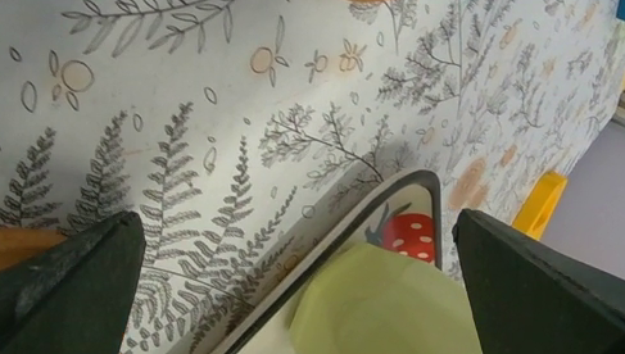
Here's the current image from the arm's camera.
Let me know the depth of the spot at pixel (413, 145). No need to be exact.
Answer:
267 millimetres
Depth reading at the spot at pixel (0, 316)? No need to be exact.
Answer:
82 millimetres
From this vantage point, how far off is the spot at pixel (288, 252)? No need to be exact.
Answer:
233 millimetres
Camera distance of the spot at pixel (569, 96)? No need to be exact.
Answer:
427 millimetres
